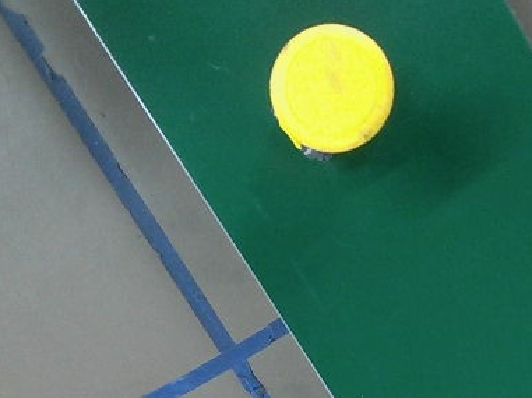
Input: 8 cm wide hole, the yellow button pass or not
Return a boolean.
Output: True
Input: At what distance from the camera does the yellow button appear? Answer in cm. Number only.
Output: 20.6
